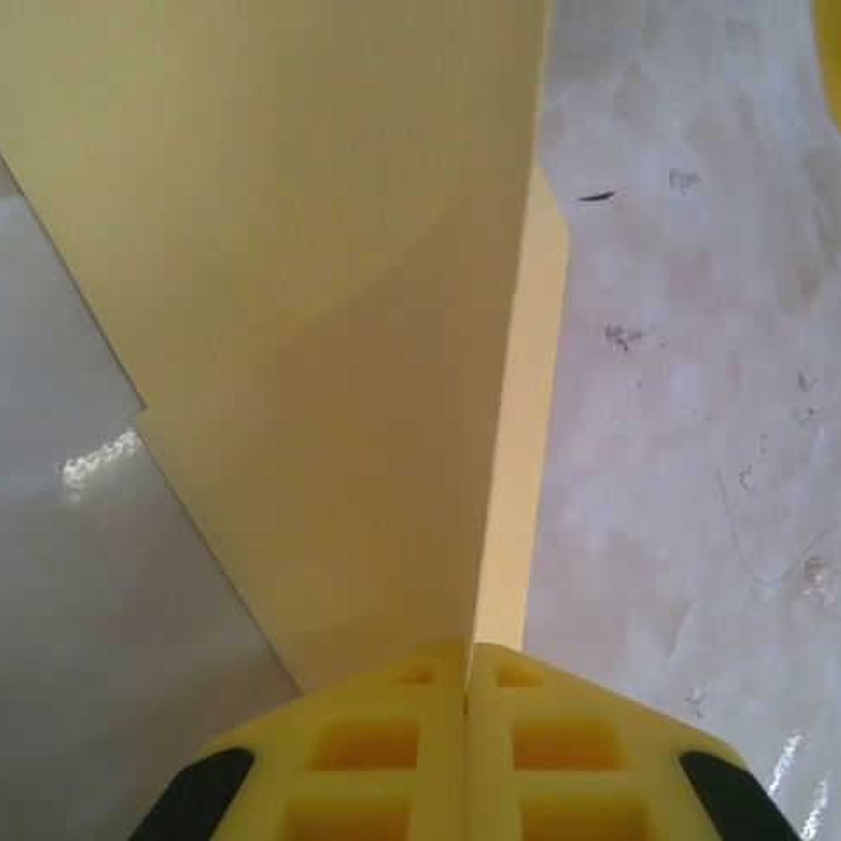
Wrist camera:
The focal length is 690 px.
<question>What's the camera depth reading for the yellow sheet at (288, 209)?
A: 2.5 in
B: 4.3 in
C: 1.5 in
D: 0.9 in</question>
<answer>B: 4.3 in</answer>
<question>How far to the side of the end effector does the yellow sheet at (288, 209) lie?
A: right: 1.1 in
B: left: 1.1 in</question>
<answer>B: left: 1.1 in</answer>
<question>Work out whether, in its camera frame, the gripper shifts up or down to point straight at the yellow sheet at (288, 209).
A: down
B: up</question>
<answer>B: up</answer>
